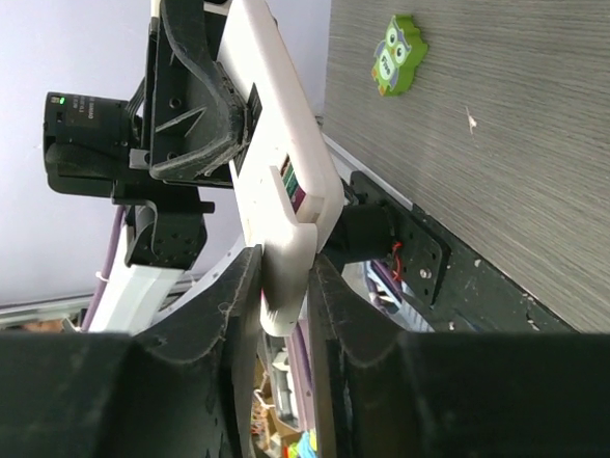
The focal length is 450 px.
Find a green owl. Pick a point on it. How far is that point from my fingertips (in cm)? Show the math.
Where the fingertips would meet: at (283, 261), depth ≈ 14.9 cm
Green owl: at (397, 55), depth ≈ 42.5 cm
Ahead = object depth - fingertip depth = 42.5 - 14.9 = 27.6 cm
Right of the fingertips ≈ 10.3 cm
Down from the fingertips ≈ -16.4 cm
Straight-line distance = sqrt(ahead^2 + right^2 + down^2) = sqrt(27.6^2 + 10.3^2 + (-16.4)^2) = 33.7 cm
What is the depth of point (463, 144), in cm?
37.5
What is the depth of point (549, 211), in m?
0.300
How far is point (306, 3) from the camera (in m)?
0.660
